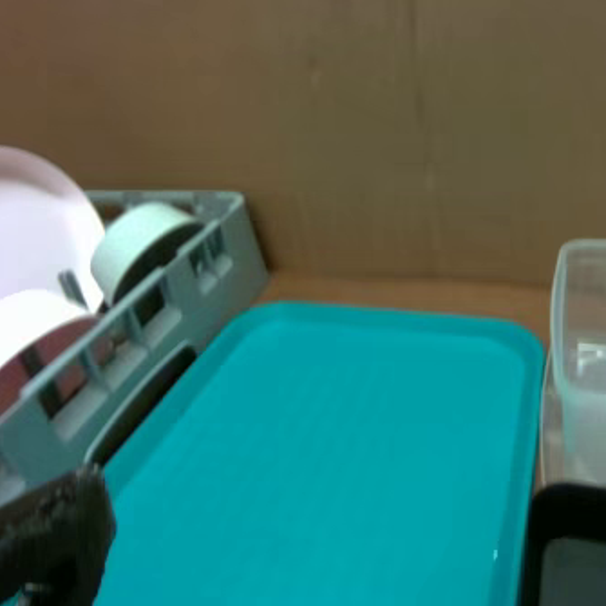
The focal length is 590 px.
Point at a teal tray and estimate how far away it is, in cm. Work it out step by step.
Location: (319, 473)
Opposite edges: (119, 450), (531, 482)
Span in pixels = √((531 - 119)² + (482 - 450)²) = 413 px
Physical span ≈ 30.6 cm
Depth = focal length × physical span / span in pixels = 590 × 30.6 / 413 = 43.7 cm
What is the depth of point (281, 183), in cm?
64.2
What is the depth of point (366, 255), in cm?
66.2
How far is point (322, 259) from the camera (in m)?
0.682
